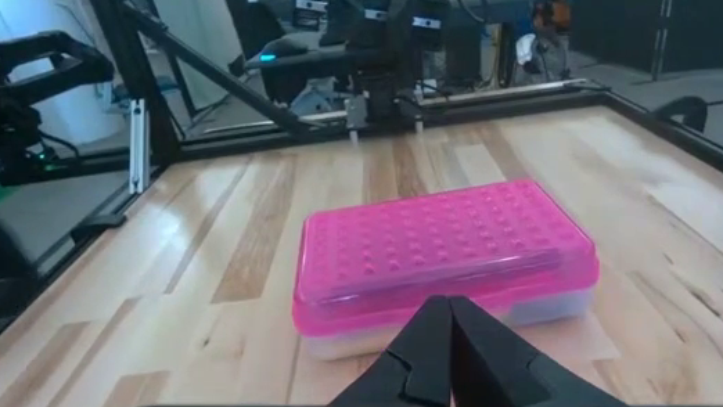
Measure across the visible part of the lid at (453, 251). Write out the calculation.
Actual span ≈ 19.8 cm
Opposite edges: (298, 277), (582, 231)
Apparent span = √((582 - 298)² + (277 - 231)²) = 288 px
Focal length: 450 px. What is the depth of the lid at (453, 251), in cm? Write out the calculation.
Distance from the camera = focal length × actual span / apparent span = 450 × 19.8 / 288 = 30.9 cm
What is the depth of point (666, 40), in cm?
378.6
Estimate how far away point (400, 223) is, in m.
0.348
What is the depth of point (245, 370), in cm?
32.1
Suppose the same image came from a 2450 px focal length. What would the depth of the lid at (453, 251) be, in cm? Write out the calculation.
Distance from the camera = focal length × actual span / apparent span = 2450 × 19.8 / 288 = 168.4 cm
